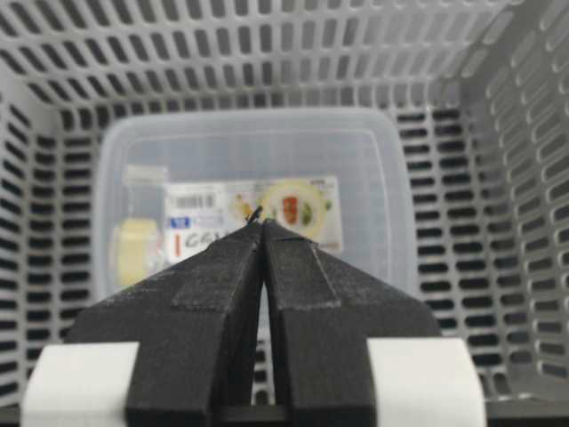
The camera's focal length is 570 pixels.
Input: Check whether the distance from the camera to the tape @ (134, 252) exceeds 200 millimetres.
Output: Yep.
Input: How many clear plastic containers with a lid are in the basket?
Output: One
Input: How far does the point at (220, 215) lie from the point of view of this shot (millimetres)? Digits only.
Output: 375
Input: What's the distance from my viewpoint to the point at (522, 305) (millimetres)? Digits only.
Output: 426
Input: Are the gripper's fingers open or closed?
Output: Closed
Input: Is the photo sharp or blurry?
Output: Somewhat blurry
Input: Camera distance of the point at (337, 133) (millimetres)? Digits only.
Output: 392
